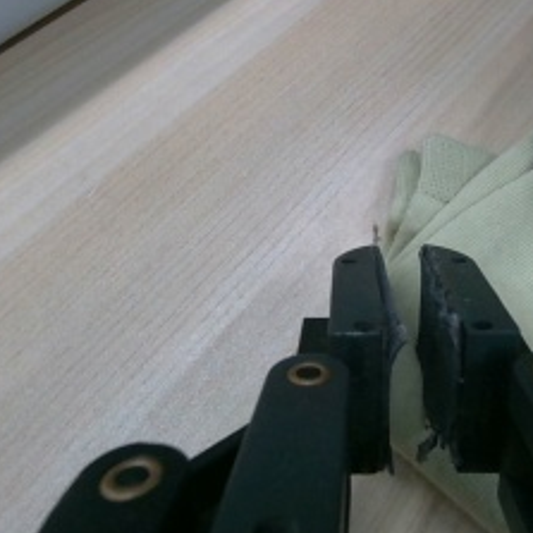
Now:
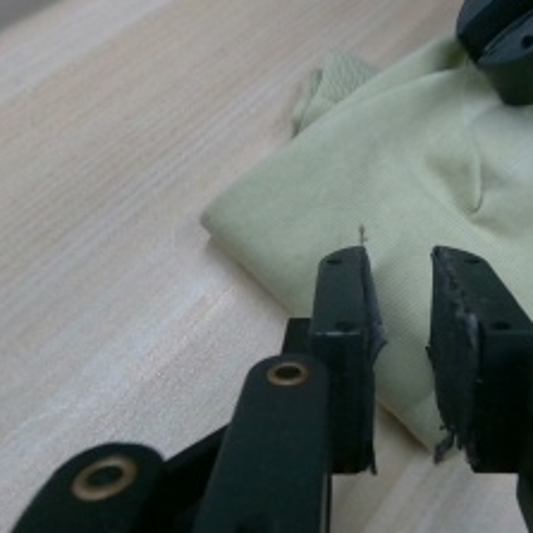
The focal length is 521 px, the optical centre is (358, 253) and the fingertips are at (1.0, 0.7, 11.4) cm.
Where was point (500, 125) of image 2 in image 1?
out of view
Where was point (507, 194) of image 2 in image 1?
out of view
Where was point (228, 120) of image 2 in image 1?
[313, 212]
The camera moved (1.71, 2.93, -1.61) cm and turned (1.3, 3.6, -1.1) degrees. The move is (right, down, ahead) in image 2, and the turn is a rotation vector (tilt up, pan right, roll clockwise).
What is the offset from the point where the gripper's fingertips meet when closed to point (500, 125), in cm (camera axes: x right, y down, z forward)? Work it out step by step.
In image 1: out of view, so can't triangulate
Depth by eye ≈ 13.4 cm
Right of the camera = (x - centre x) * depth / focal length = (500 - 358) * 13.4 / 521 = 3.7 cm
Down from the camera = (y - centre y) * depth / focal length = (125 - 253) * 13.4 / 521 = -3.3 cm
From the fingertips = (right, down, depth) - fingertips = (3.7, -3.3, 13.4) - (1.0, 0.7, 11.4) = (2.7, -4.0, 2.0) cm
Between the fingers? no
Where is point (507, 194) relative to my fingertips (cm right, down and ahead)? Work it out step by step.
In image 1: out of view, so can't triangulate
Depth by eye ≈ 12.0 cm
Right of the camera = (x - centre x) * depth / focal length = (507 - 358) * 12.0 / 521 = 3.4 cm
Down from the camera = (y - centre y) * depth / focal length = (194 - 253) * 12.0 / 521 = -1.4 cm
From the fingertips = (right, down, depth) - fingertips = (3.4, -1.4, 12.0) - (1.0, 0.7, 11.4) = (2.4, -2.1, 0.6) cm
Between the fingers? no
